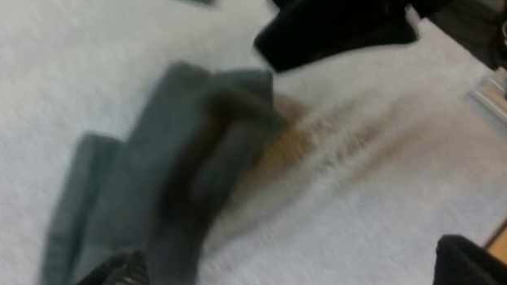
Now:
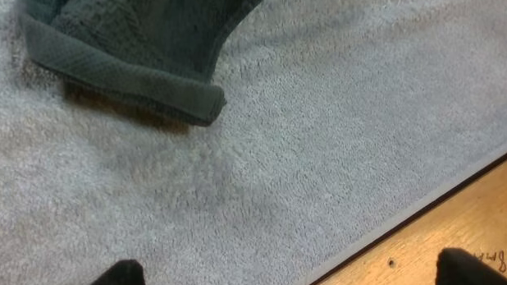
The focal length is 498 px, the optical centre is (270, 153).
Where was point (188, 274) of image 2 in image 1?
out of view
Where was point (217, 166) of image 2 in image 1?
out of view
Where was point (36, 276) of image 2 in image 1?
out of view
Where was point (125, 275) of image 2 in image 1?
on the gripper
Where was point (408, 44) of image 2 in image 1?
[355, 194]
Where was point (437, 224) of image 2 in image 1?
out of view
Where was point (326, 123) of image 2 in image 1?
[304, 284]
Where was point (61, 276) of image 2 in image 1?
out of view
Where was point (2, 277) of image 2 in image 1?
out of view
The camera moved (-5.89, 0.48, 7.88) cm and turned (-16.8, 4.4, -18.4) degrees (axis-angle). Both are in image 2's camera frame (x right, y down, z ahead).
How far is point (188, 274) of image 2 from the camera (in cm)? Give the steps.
In image 1: out of view, so can't triangulate
Depth by eye: about 28.3 cm
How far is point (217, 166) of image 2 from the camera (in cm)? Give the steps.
In image 1: out of view, so can't triangulate
Depth by eye: about 30.5 cm
